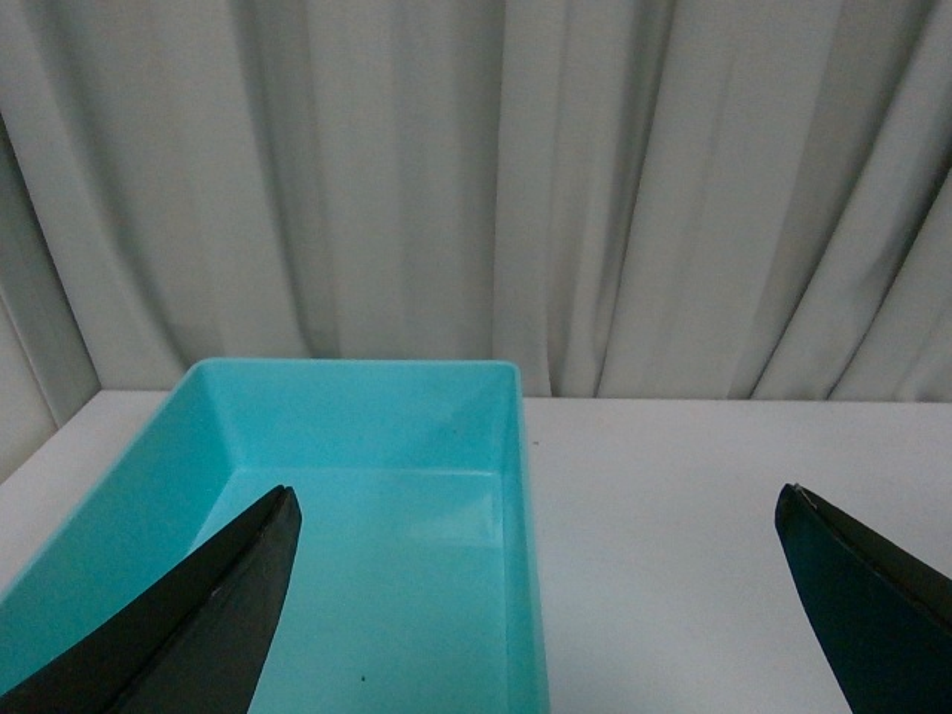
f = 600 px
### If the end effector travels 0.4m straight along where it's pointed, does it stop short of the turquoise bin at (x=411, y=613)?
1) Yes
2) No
2

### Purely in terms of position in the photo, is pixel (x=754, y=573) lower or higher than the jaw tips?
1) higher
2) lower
2

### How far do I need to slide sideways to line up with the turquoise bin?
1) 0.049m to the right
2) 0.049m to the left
2

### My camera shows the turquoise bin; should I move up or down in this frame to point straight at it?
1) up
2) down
2

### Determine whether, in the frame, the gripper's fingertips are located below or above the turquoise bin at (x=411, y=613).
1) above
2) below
1

